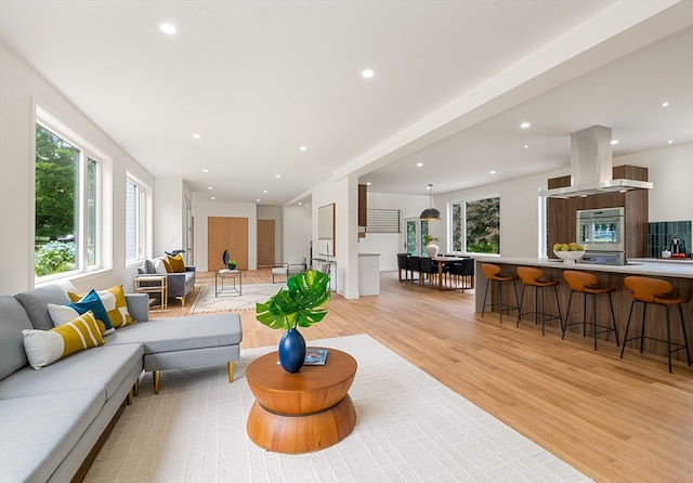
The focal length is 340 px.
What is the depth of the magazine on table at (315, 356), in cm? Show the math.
Endpoints: (304, 356), (327, 356)
Physical span ≈ 16.0 cm
Apparent span = 327 − 304 = 23 px
Depth = focal length × physical span ÷ apparent span = 340 × 16.0 ÷ 23 = 236.5 cm
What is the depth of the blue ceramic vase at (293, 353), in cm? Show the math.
Endpoints: (292, 327), (292, 373)
Physical span ≈ 28.6 cm
Apparent span = 373 − 327 = 46 px
Depth = focal length × physical span ÷ apparent span = 340 × 28.6 ÷ 46 = 211.4 cm
